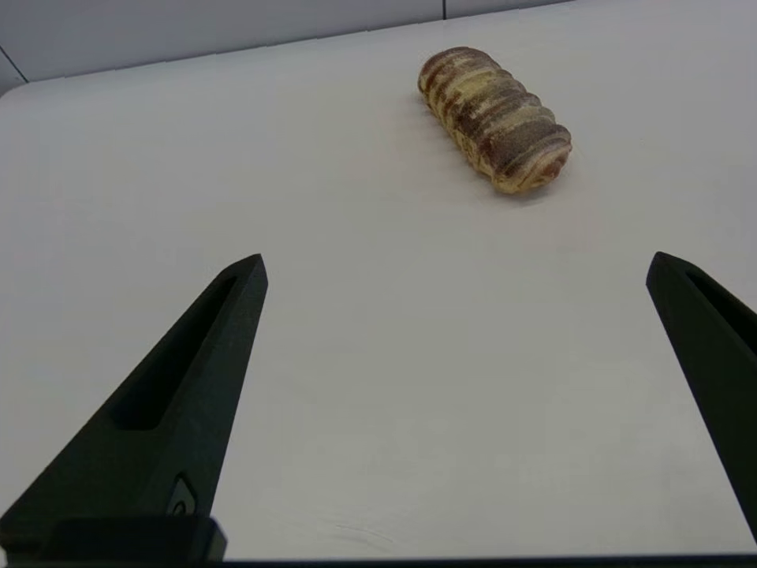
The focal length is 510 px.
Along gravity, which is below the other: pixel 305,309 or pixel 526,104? pixel 305,309
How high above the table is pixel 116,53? 1.5 cm
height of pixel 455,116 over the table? 2.9 cm
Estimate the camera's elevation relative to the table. 28.6 cm
